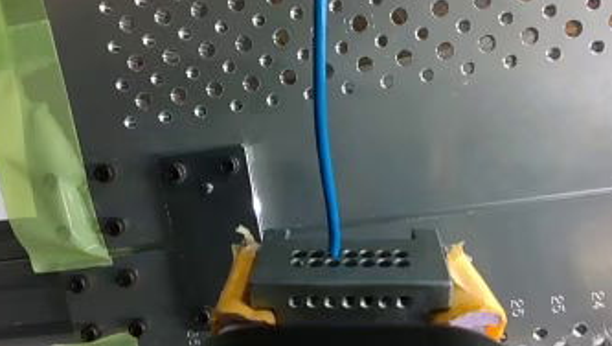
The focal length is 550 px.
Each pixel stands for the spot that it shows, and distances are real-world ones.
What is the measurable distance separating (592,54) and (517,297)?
0.126 metres

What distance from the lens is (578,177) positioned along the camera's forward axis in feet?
0.877

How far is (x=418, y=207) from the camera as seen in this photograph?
0.284 meters

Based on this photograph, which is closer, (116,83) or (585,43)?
(585,43)

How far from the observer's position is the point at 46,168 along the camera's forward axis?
0.317 meters

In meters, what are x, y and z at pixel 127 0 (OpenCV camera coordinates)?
(-0.092, -0.089, 0.297)

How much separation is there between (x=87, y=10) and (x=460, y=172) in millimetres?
212

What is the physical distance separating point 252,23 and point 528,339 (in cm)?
21.8

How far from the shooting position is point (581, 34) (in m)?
0.258

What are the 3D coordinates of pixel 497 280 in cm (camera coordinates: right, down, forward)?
(10.0, 5.6, 28.2)

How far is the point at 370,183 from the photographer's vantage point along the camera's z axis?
28.7 cm

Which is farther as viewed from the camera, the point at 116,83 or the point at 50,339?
the point at 50,339

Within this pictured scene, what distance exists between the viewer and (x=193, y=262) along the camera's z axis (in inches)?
12.15

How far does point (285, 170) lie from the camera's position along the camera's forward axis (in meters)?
0.295

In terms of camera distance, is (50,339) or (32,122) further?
(50,339)

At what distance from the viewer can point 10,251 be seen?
333mm

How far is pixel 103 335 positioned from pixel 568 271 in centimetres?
26.1
